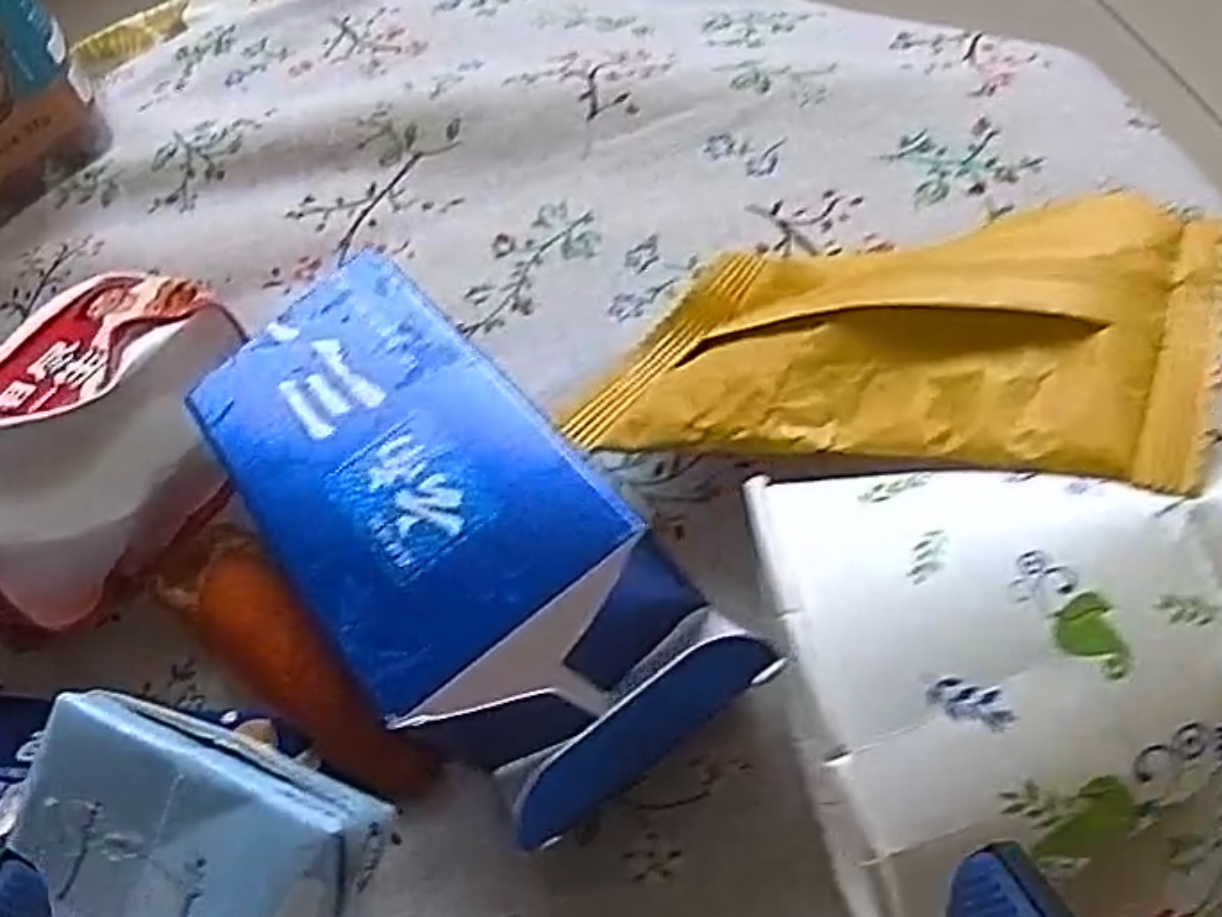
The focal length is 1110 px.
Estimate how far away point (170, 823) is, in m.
0.149
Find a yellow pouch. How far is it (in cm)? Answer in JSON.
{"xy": [1056, 340], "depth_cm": 16.6}
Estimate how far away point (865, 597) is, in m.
0.153
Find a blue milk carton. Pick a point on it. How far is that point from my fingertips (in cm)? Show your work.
Where the fingertips would meet: pixel (516, 858), depth: about 12.9 cm
Blue milk carton: pixel (510, 615), depth: about 18.5 cm
Forward = object depth - fingertip depth = 18.5 - 12.9 = 5.6 cm
Right of the fingertips: about -0.1 cm
Down from the fingertips: about -2.6 cm
Straight-line distance = sqrt(forward^2 + right^2 + down^2) = sqrt(5.6^2 + (-0.1)^2 + (-2.6)^2) = 6.2 cm
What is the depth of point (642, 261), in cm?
27.4
